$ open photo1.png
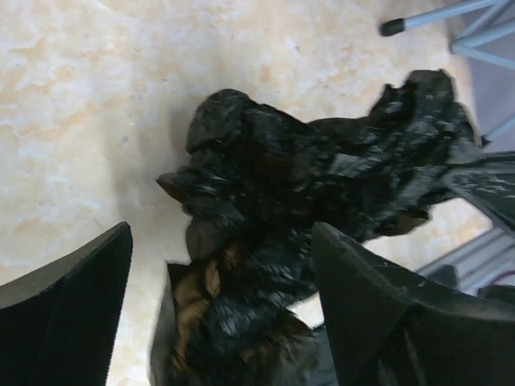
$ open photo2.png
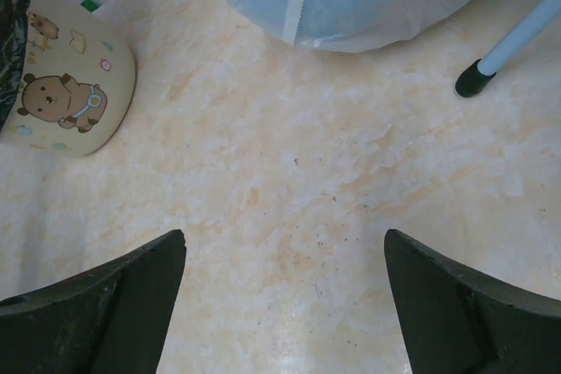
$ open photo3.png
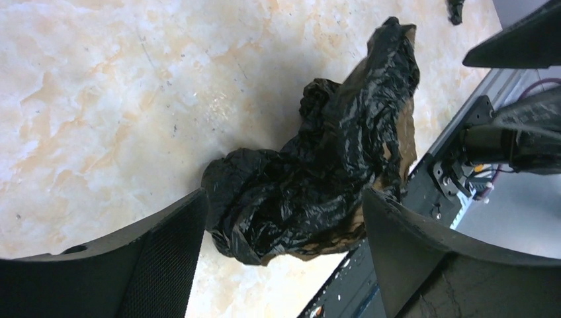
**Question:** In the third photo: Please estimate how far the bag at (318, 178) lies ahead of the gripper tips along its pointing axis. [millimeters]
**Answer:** 46

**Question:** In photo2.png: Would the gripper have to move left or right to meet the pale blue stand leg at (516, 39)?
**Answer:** right

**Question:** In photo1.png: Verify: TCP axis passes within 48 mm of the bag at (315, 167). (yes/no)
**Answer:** No.

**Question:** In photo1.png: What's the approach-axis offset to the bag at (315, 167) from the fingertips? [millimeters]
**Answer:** 66

